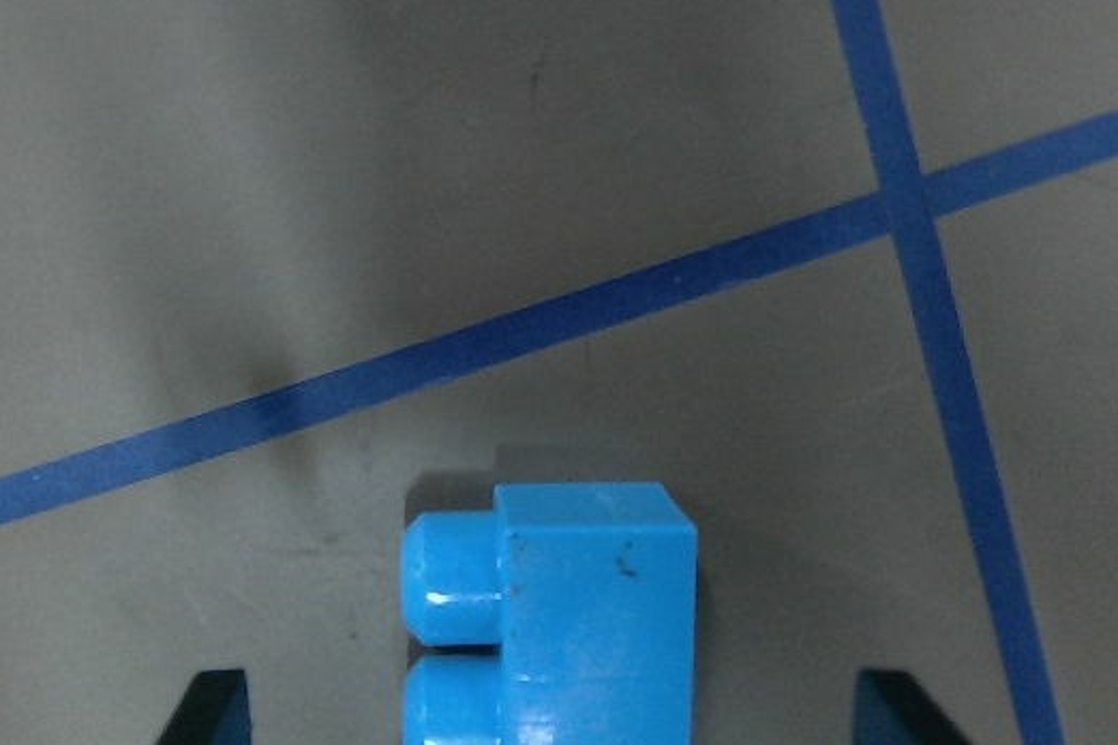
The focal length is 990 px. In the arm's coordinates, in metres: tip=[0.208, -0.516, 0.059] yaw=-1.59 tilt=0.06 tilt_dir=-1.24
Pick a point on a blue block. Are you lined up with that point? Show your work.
Blue block: at (553, 733)
Going straight down, the gripper lands at: (538, 614)
Offset right in the picture ≈ 0.002 m
Offset up in the picture ≈ -0.025 m
Picture right, in the arm's axes = (cos(yaw), sin(yaw)) = (cos(-1.59), sin(-1.59)) = (-0.019, -1.000)
Picture up, in the arm's axes = (-sin(yaw), cos(yaw)) = (1.000, -0.019)
Move = offset right · picture right + offset up · picture up = 0.002 · (-0.019, -1.000) + (-0.025) · (1.000, -0.019) = (-0.025, -0.002) m
New position = tip + move = (0.208, -0.516) + (-0.025, -0.002) = (0.183, -0.518) m
Distance to move = √((-0.025)² + (-0.002)²) = 0.025 m
Lined up (within 0.02 m)? 0.025 ≥ 0.02, so no
